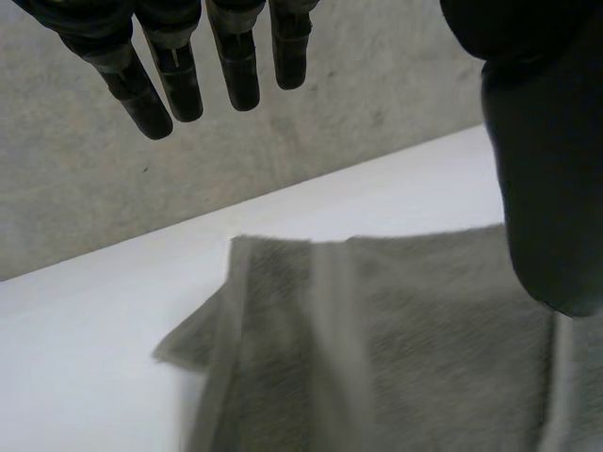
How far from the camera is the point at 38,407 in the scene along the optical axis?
273 mm

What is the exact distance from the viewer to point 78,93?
1.739 ft

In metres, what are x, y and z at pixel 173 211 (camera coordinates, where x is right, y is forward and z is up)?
(-0.216, 0.622, 0.030)

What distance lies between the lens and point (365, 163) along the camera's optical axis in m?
0.697

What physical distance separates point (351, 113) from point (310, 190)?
0.174 metres

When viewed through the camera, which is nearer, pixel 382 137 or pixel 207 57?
pixel 207 57

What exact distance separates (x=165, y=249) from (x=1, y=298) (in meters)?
0.226

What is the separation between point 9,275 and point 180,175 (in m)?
0.304

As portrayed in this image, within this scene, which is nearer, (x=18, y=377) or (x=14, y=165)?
(x=18, y=377)

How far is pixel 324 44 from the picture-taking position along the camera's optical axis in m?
0.619

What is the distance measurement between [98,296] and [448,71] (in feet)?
2.304

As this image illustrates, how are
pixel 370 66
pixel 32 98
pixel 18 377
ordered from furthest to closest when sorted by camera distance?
pixel 370 66 > pixel 32 98 > pixel 18 377

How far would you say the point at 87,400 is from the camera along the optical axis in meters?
0.269

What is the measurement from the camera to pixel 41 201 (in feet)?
1.823

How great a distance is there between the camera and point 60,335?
1.193ft

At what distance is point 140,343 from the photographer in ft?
1.045

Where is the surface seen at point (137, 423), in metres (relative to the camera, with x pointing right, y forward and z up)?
(-0.109, 0.241, -0.128)

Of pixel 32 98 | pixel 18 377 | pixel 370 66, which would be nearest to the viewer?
pixel 18 377

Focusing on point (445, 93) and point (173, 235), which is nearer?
point (173, 235)

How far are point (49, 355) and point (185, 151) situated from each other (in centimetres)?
36.2

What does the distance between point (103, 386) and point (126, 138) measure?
1.332 feet

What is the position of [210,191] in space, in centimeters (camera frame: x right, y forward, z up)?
(-15.7, 63.2, 6.4)

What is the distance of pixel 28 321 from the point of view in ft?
1.342
